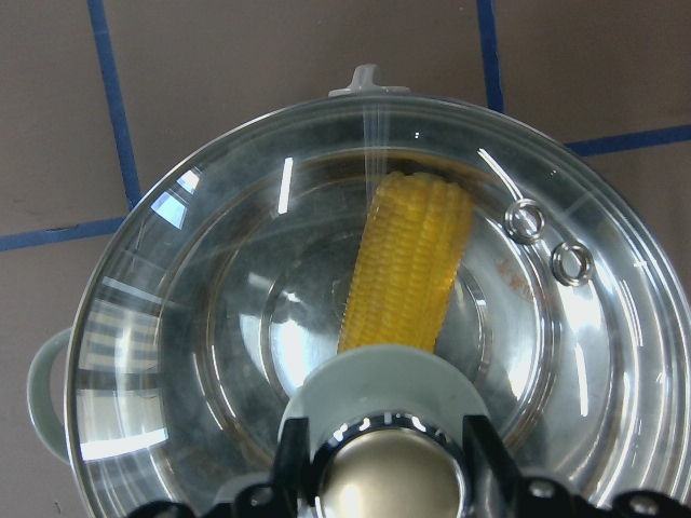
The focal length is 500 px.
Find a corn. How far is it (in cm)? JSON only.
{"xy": [416, 260], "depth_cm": 23.3}
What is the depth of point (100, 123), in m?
0.322
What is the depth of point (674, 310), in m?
0.187
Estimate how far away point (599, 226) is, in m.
0.193
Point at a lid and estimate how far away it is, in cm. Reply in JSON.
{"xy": [193, 324], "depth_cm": 24.1}
